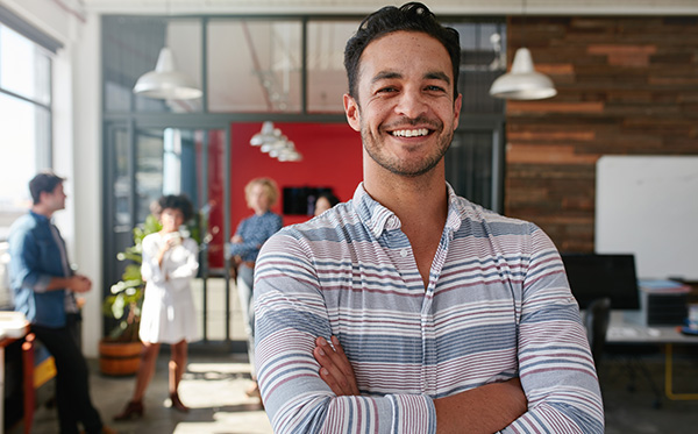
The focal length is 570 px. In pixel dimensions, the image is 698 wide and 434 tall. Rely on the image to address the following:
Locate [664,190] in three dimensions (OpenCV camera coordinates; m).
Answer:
(3.09, -0.26, 5.58)

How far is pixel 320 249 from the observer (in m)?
1.22

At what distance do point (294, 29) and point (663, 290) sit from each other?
159 inches

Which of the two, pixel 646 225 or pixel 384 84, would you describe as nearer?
pixel 384 84

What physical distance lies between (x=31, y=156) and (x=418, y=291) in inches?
192

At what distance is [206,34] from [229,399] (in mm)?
3484

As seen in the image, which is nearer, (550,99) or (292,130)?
(550,99)

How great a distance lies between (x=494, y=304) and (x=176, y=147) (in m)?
5.14

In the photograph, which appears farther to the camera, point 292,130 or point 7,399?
point 292,130

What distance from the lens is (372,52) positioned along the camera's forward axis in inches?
50.8

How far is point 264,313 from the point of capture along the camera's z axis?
1.18 m

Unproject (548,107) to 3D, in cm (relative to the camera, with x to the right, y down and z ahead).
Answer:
(196, -107, 561)

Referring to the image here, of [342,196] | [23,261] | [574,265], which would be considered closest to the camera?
[23,261]

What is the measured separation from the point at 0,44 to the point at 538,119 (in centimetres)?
470

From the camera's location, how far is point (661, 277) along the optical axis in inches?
220

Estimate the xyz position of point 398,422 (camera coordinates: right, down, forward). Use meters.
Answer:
(0.09, 0.38, 1.05)

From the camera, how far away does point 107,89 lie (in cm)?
570

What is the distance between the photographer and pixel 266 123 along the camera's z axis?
6.11m

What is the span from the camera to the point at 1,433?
3.20 m

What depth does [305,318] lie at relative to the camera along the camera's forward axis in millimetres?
1158

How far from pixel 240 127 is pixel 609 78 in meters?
6.58

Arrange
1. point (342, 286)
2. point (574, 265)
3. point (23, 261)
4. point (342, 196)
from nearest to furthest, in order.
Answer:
point (342, 286) → point (23, 261) → point (574, 265) → point (342, 196)

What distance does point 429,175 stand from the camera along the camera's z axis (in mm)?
1309
